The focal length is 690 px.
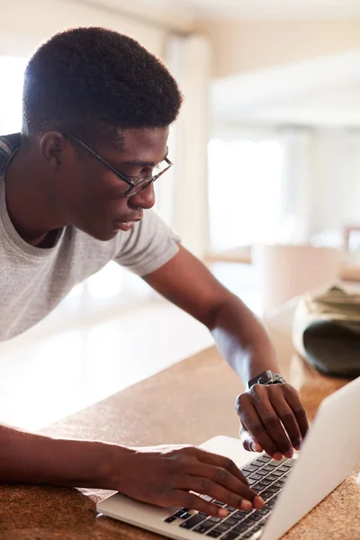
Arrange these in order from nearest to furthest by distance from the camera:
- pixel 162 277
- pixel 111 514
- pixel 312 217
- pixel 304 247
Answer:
1. pixel 111 514
2. pixel 162 277
3. pixel 304 247
4. pixel 312 217

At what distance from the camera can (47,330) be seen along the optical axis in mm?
5180

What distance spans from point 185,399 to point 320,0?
4.58 metres

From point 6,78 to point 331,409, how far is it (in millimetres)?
4318

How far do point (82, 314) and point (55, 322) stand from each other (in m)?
0.36

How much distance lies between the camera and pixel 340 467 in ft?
2.95

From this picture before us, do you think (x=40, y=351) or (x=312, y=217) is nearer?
(x=40, y=351)

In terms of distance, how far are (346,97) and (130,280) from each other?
380 cm

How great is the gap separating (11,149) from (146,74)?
10.3 inches

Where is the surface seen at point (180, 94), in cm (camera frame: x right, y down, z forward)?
(0, -29, 113)

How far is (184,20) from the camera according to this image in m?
6.05

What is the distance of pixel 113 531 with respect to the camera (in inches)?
31.1

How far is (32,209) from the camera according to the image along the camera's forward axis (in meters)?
1.15

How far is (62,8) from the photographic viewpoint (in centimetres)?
480

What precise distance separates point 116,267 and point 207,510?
5228 mm

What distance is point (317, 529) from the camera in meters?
0.81

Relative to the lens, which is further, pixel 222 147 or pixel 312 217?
pixel 312 217

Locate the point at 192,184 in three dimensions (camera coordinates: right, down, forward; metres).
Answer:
(0.11, -0.76, 6.13)

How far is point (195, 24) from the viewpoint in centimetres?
616

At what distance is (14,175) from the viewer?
3.72ft

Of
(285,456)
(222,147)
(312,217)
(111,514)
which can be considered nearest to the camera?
(111,514)

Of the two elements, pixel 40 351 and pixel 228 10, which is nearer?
pixel 40 351

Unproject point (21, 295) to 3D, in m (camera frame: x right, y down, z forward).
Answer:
(-0.29, 0.05, 1.24)
